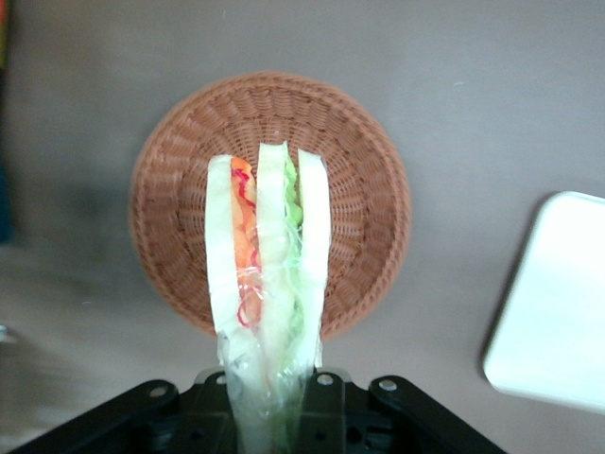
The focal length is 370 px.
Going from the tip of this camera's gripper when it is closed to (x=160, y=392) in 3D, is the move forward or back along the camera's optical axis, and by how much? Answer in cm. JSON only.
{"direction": "back", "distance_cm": 5.2}

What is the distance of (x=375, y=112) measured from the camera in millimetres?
411

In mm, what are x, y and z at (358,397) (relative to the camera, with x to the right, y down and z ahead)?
(17, 52, 114)

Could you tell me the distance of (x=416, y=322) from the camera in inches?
18.43

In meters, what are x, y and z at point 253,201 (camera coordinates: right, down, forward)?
(-0.022, -0.013, 0.161)

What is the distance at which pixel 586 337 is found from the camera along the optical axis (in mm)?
471

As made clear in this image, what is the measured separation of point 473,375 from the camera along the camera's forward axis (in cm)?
48.6

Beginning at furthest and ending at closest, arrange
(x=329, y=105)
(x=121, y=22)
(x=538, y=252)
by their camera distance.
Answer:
(x=538, y=252), (x=121, y=22), (x=329, y=105)

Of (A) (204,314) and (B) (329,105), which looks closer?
(B) (329,105)

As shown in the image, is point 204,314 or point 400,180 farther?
point 204,314

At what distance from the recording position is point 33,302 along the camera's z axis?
0.456m

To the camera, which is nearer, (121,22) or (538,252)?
(121,22)

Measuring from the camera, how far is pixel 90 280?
451 millimetres

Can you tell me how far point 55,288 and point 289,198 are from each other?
1.398 ft

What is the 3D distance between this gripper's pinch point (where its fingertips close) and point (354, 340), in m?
0.331

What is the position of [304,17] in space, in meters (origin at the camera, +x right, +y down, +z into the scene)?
(0.000, -0.229, 0.389)

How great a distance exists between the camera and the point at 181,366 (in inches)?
18.86

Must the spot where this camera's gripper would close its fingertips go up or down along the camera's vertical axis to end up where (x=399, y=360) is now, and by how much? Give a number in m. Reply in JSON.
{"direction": "down", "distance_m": 0.117}

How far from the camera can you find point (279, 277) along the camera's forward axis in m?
0.139

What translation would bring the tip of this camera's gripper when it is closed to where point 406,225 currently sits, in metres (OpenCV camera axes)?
(0.117, -0.059, 0.218)

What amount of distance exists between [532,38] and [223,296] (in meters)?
0.447

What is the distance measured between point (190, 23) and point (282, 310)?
37.7 cm

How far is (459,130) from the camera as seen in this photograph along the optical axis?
1.366ft

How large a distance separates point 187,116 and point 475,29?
0.319 meters

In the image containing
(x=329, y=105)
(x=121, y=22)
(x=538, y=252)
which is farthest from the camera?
(x=538, y=252)

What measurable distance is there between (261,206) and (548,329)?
1.557ft

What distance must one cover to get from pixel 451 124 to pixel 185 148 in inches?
11.70
